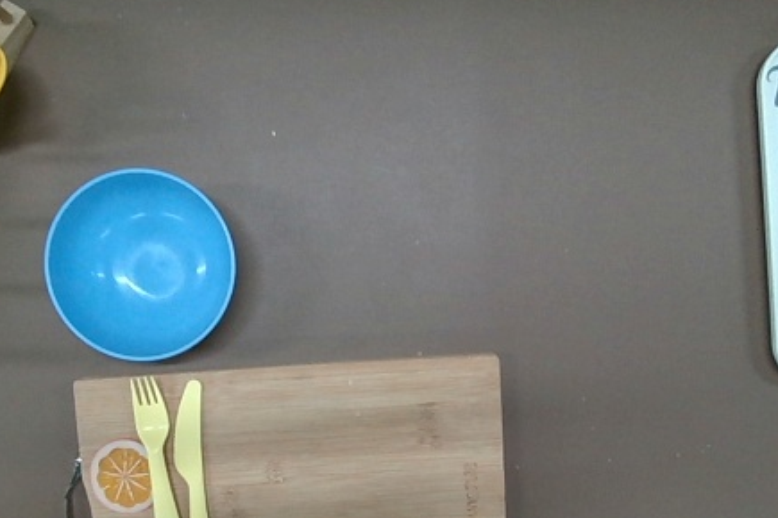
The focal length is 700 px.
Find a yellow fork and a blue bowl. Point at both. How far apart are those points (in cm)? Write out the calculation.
Yellow fork: at (158, 477), depth ~ 53.4 cm
Blue bowl: at (140, 265), depth ~ 52.5 cm
Difference in the image plane ~ 16.3 cm
Depth difference = 53.4 - 52.5 = 0.9 cm
Straight-line distance = sqrt(difference in the image plane**2 + depth difference**2) = sqrt(16.3**2 + 0.9**2) = 16.3 cm
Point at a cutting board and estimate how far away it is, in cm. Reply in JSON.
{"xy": [288, 508], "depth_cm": 54.2}
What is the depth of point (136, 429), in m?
0.534
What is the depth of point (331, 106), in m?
0.527
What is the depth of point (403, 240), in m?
0.536
